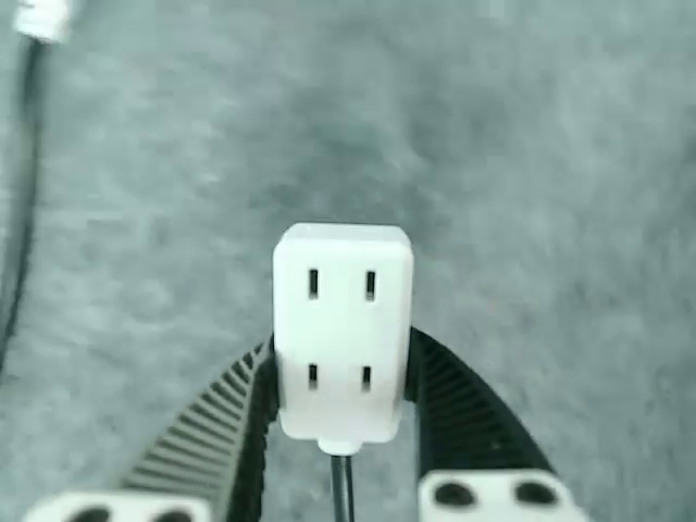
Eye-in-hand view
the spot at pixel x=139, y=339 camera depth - 6.0 inches.
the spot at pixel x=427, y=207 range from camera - 5.6 inches.
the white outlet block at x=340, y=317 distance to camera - 4.2 inches.
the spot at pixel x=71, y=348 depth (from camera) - 5.9 inches.
